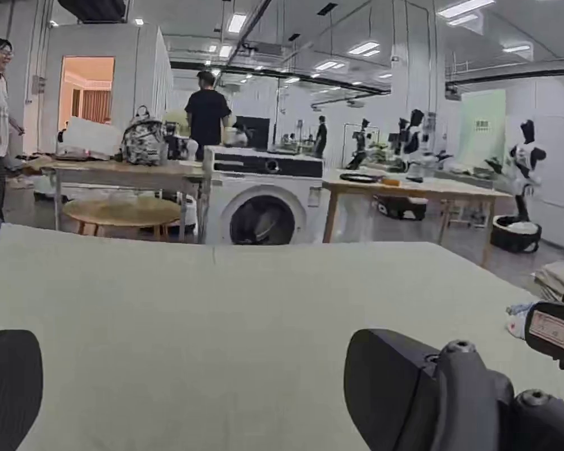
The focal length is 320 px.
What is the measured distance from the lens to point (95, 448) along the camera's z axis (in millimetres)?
290

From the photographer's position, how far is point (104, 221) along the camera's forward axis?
151.3cm

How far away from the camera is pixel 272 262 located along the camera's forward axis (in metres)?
1.01

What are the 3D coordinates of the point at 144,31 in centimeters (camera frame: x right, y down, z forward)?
(-254.3, -385.6, 511.2)

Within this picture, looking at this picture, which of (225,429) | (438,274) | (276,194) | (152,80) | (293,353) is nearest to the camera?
(225,429)

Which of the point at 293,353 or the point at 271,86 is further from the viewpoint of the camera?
the point at 271,86

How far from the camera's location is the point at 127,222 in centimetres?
155.6

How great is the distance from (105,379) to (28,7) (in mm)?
6757

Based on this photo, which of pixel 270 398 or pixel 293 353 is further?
pixel 293 353

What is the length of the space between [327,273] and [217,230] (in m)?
0.79

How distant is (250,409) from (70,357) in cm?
29.7

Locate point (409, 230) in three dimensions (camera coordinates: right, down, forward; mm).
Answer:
(1762, 102, 4277)

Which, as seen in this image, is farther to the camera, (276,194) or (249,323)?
(276,194)

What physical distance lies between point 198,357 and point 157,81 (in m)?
6.71

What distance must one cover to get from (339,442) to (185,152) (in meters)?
2.75

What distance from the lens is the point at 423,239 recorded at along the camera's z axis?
3.85 m

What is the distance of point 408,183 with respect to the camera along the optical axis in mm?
2050

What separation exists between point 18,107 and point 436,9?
9.17 meters

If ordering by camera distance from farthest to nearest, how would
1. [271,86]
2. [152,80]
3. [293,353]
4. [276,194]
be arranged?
[271,86], [152,80], [276,194], [293,353]

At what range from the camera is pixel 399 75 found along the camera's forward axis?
21.303 ft

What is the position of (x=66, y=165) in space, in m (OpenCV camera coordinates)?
(-1.070, -0.286, 1.328)

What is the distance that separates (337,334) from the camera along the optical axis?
66.7 cm

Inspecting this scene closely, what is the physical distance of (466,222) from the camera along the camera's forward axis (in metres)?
4.54
